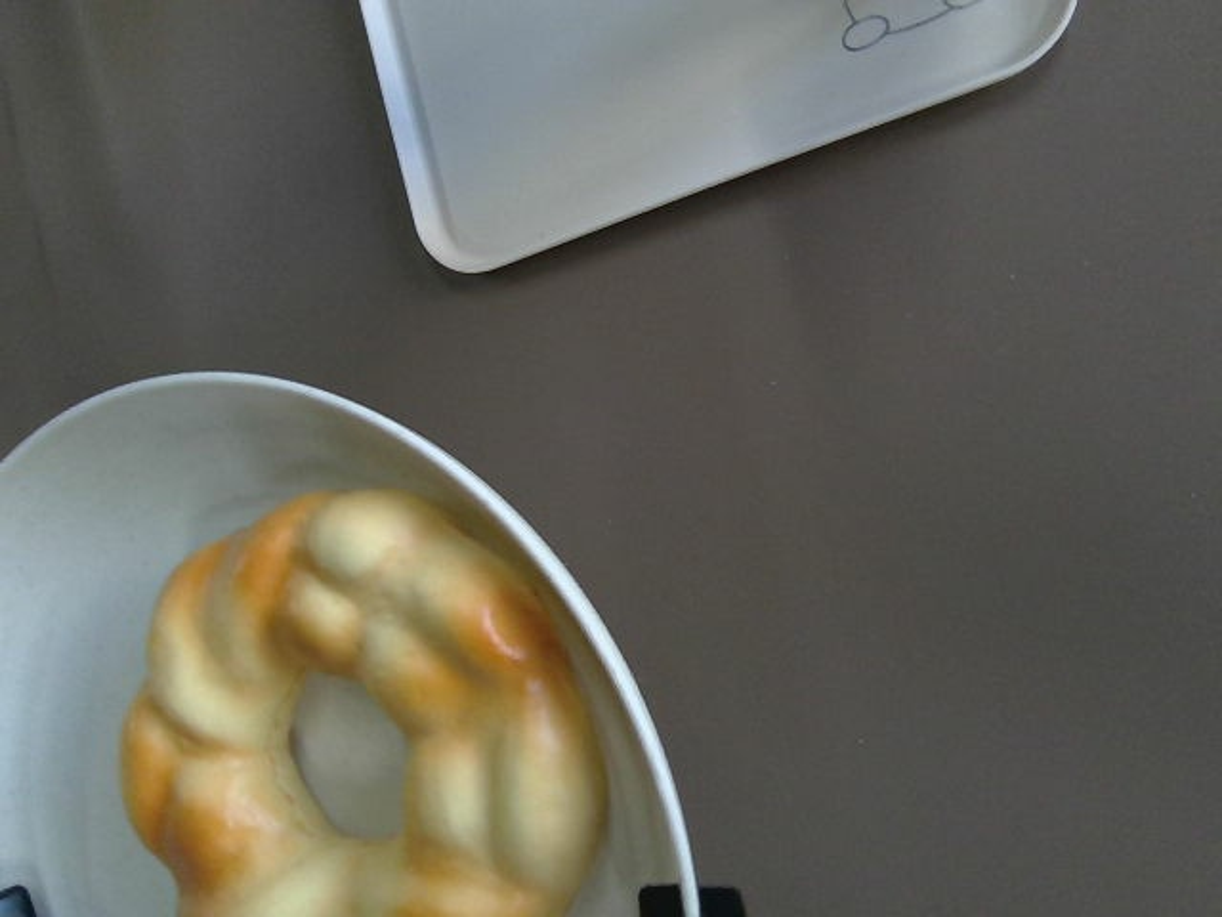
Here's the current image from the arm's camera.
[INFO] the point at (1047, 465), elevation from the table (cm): 0.0
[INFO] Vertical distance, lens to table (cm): 40.0
